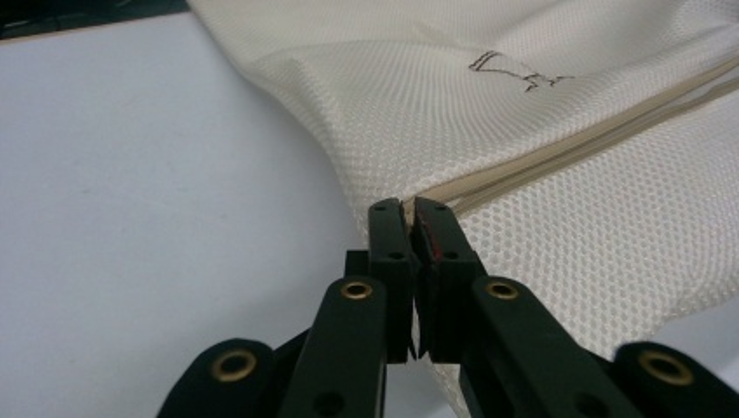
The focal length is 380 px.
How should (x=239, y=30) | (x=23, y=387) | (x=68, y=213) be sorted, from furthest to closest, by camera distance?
(x=239, y=30)
(x=68, y=213)
(x=23, y=387)

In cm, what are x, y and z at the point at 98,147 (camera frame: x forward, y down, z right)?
(23.7, -3.9, -17.1)

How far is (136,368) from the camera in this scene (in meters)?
0.166

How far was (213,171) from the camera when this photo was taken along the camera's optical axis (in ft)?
0.774

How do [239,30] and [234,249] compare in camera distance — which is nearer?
[234,249]

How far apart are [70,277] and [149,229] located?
41 mm

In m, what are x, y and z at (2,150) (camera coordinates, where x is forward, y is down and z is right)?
(0.226, -0.035, -0.221)

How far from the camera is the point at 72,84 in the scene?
10.54 inches

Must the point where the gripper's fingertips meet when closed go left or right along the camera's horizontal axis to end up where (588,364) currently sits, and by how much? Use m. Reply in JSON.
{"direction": "right", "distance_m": 0.022}

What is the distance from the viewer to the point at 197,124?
0.258m

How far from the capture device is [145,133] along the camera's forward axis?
0.248 meters

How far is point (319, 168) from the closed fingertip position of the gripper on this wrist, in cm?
14.4

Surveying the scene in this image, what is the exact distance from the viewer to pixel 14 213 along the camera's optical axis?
20.3cm

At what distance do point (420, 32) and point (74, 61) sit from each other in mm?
291

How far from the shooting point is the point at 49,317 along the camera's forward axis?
174 millimetres

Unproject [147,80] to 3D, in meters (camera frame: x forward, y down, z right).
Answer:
(0.279, -0.095, -0.165)

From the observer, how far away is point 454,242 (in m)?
0.086

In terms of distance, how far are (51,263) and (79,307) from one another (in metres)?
0.031

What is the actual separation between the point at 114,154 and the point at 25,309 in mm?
101

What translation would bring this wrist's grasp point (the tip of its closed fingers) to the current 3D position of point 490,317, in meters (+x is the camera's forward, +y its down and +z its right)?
(-0.049, 0.011, 0.011)

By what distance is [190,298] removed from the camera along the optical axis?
188mm

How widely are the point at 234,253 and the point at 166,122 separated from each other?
0.117m

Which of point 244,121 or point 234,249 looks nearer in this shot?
point 234,249

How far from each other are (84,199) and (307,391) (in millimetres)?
226

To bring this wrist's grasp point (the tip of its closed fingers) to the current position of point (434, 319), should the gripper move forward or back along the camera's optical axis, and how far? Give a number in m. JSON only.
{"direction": "back", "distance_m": 0.034}

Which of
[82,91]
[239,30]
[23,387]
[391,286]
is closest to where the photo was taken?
[391,286]
